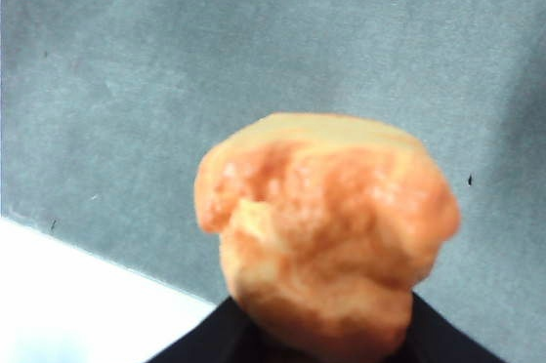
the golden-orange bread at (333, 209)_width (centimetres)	5
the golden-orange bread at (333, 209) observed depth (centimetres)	7
